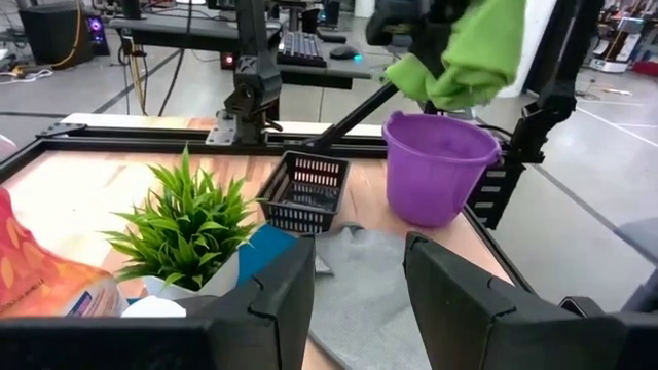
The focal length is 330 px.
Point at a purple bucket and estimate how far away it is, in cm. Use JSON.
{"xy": [428, 175], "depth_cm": 43.0}
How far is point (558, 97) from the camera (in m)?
0.647
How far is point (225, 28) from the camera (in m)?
1.049
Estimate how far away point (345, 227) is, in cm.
45.4
